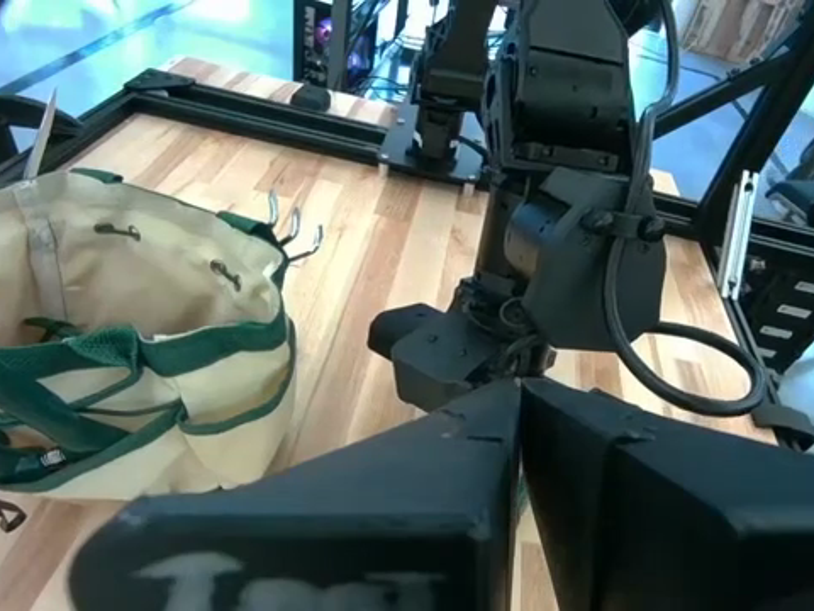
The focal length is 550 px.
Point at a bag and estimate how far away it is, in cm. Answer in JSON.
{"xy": [111, 347], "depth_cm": 25.5}
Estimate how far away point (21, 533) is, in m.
0.307
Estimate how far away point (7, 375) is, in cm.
21.6
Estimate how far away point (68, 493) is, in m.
0.265
